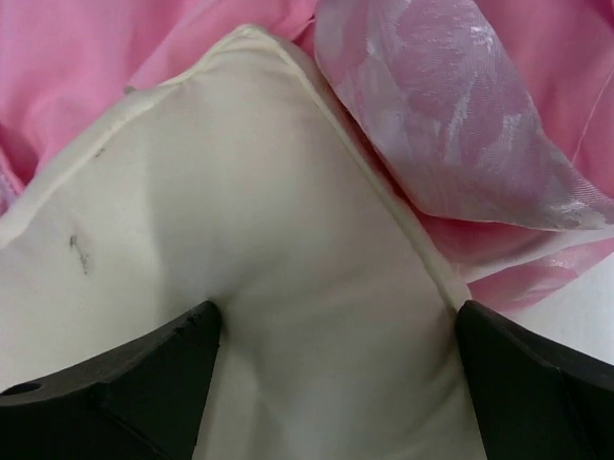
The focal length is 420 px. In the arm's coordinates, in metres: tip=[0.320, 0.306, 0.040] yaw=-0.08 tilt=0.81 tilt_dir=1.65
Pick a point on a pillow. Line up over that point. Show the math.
Pillow: at (265, 226)
Going straight down, the gripper lands at: (337, 313)
Offset right in the image ≈ -0.025 m
Offset up in the image ≈ 0.031 m
Image right, in the arm's axes = (cos(yaw), sin(yaw)) = (cos(-0.08), sin(-0.08)) = (0.997, -0.080)
Image up, in the arm's axes = (-sin(yaw), cos(yaw)) = (0.080, 0.997)
Move = offset right * image right + offset up * image up = -0.025 * (0.997, -0.080) + 0.031 * (0.080, 0.997) = (-0.022, 0.033) m
New position = tip + move = (0.320, 0.306) + (-0.022, 0.033) = (0.298, 0.339) m
Length of the move = sqrt((-0.022)^2 + 0.033^2) = 0.040 m
Lined up before the move (within 0.02 m)? 0.040 >= 0.02, so no
